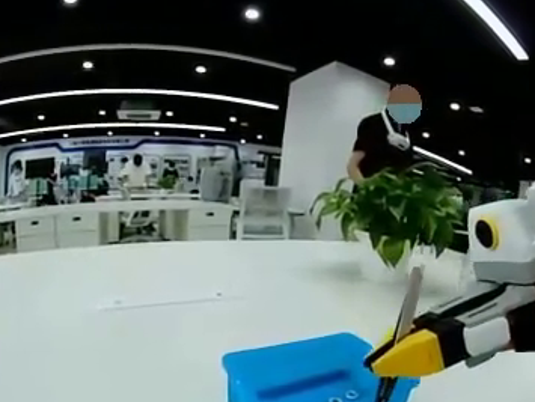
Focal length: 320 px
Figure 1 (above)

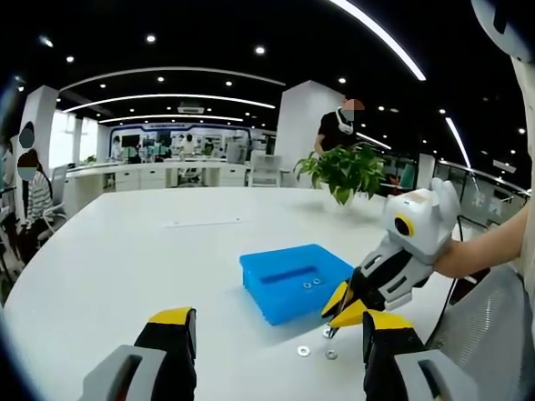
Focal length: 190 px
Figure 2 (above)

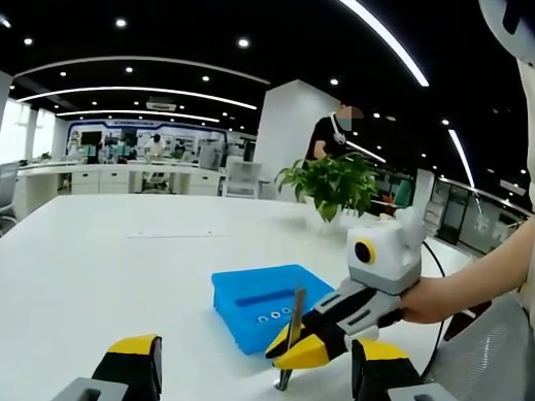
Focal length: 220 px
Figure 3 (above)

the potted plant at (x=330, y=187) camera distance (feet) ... 2.5
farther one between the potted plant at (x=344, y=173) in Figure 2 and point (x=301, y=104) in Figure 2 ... point (x=301, y=104) in Figure 2
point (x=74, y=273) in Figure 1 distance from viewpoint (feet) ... 2.2
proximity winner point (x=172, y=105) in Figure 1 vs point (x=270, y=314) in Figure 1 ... point (x=270, y=314) in Figure 1
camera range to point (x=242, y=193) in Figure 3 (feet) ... 10.0
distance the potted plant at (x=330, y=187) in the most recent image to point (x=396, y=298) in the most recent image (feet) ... 2.0
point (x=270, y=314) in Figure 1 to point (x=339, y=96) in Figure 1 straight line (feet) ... 10.4
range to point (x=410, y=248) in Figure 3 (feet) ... 0.6
